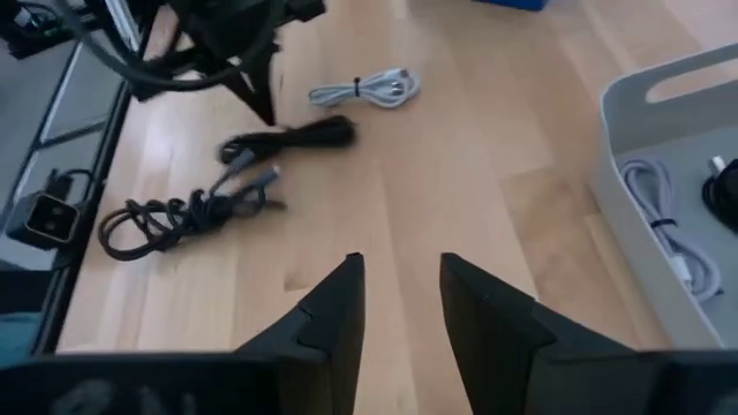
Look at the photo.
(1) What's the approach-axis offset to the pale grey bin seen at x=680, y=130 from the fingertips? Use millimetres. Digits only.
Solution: 169
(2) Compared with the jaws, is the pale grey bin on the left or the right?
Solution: right
